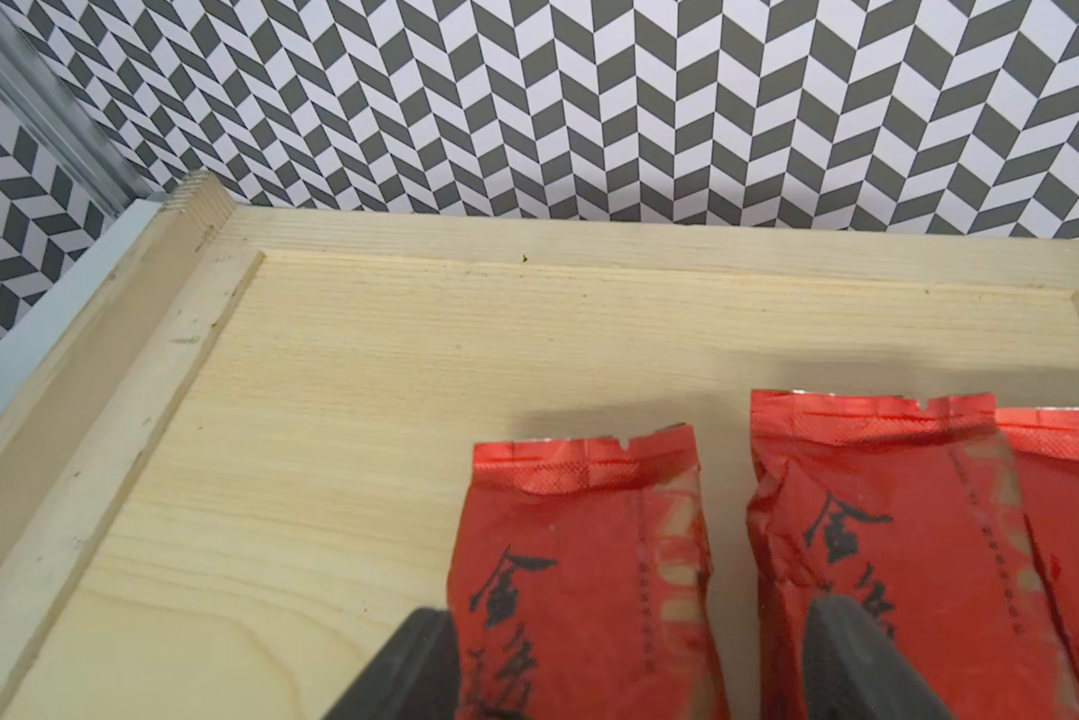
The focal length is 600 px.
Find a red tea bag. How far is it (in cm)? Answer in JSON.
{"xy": [592, 705], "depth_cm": 9.5}
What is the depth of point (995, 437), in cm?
13.3
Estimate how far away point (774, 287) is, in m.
0.185
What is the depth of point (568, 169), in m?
0.434
